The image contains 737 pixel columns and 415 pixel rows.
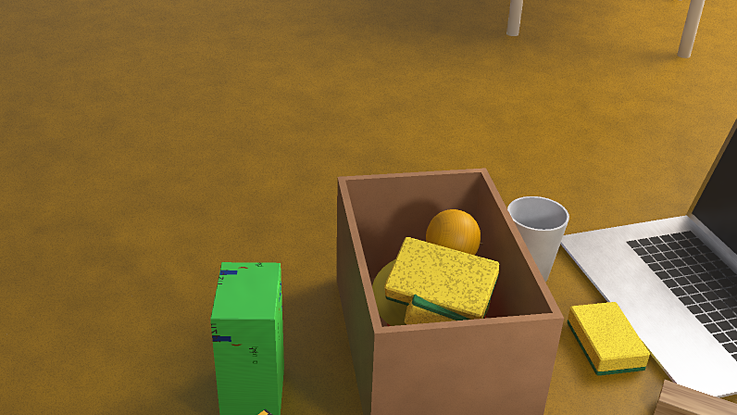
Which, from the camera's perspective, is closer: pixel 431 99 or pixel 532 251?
pixel 532 251

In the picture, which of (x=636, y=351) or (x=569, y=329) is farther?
(x=569, y=329)

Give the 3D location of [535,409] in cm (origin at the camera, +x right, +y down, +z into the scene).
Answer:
(18.9, 22.9, 95.1)

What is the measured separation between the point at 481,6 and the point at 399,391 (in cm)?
140.8

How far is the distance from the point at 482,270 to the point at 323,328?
0.256 m

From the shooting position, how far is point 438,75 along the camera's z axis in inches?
68.95

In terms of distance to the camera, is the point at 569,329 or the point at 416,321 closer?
the point at 416,321

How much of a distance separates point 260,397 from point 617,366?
441 mm

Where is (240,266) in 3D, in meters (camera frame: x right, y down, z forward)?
(-0.144, 0.066, 0.939)

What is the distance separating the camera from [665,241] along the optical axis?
1263 mm

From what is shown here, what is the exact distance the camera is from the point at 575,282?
1196 mm

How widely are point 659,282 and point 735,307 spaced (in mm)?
101

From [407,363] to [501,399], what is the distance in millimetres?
129

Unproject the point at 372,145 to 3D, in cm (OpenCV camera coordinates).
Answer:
(0.7, -11.1, 150.0)

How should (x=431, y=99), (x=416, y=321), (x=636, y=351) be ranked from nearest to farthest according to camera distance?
(x=416, y=321)
(x=636, y=351)
(x=431, y=99)

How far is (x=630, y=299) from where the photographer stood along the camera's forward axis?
3.770 feet

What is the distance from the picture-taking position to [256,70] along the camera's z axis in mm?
1745

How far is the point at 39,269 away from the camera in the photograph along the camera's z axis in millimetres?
1182

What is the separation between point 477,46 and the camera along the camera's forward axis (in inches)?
74.09

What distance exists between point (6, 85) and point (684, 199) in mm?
1295

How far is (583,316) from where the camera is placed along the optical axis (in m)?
1.091

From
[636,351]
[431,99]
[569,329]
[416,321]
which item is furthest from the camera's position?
[431,99]

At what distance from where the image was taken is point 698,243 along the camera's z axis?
1.261 metres
